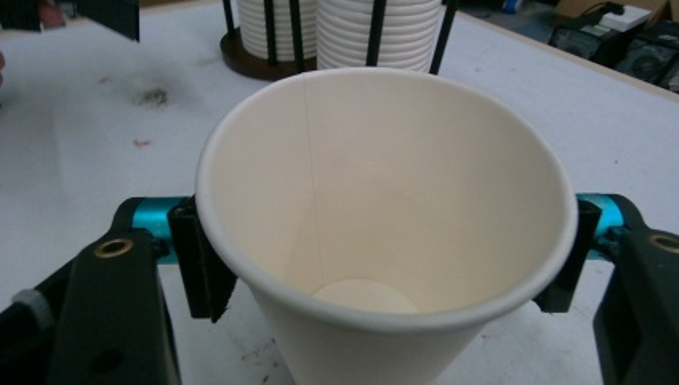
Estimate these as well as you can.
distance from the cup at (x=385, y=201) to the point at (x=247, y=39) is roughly 0.230 m
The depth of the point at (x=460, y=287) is 0.093 m.
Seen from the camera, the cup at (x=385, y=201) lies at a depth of 0.107 m.
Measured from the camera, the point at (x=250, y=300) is 0.143 m away.
